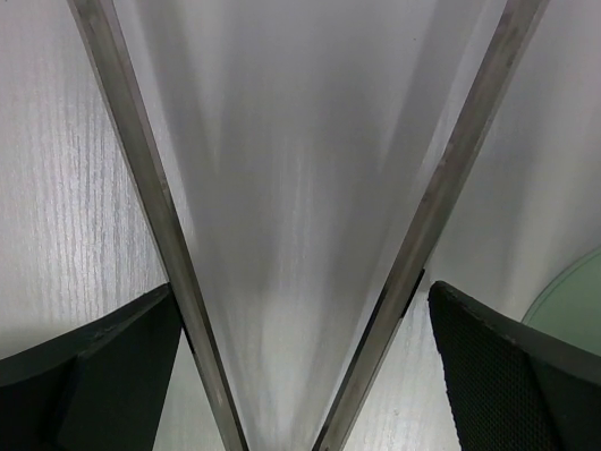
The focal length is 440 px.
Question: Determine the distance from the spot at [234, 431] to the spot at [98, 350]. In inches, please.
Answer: About 3.9 inches.

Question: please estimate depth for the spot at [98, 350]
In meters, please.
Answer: Looks like 0.090 meters.

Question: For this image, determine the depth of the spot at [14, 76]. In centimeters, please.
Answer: I'd estimate 12.9 centimeters.

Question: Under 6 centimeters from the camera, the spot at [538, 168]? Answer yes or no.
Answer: No

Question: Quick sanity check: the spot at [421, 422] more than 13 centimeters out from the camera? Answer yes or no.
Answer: Yes

